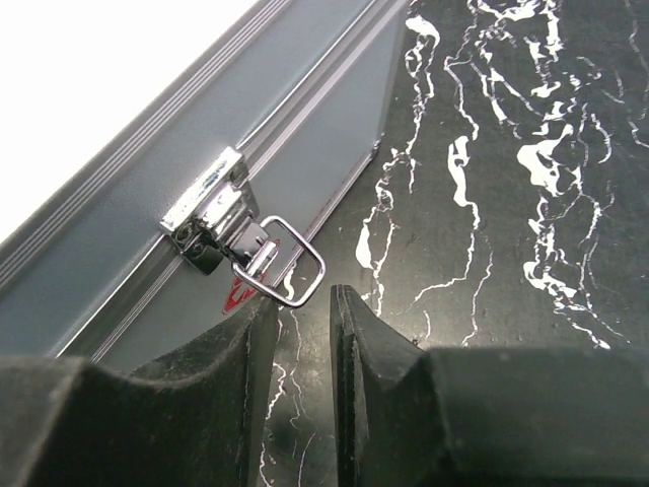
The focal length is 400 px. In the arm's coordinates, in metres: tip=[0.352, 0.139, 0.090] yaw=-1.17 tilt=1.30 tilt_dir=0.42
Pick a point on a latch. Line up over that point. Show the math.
Latch: at (213, 227)
Going straight down, the gripper lands at: (312, 333)
Gap right in the picture: about -0.027 m
Gap up in the picture: about 0.011 m
Picture right, in the arm's axes = (cos(yaw), sin(yaw)) = (cos(-1.17), sin(-1.17)) = (0.390, -0.921)
Picture up, in the arm's axes = (-sin(yaw), cos(yaw)) = (0.921, 0.390)
Move = gap right * picture right + gap up * picture up = -0.027 * (0.390, -0.921) + 0.011 * (0.921, 0.390) = (0.000, 0.029) m
New position = tip + move = (0.352, 0.139) + (0.000, 0.029) = (0.352, 0.168) m
Distance to move = sqrt(0.000^2 + 0.029^2) = 0.029 m
Lined up to begin with (within 0.02 m)? 0.029 >= 0.02, so no
